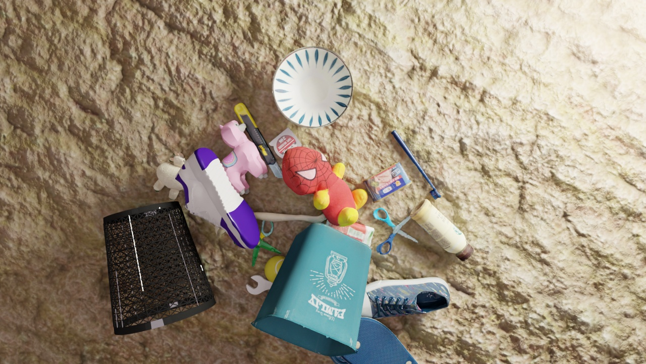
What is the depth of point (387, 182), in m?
1.034
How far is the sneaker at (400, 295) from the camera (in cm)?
106.6
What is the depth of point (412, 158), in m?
1.066
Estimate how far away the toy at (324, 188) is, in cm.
103.6
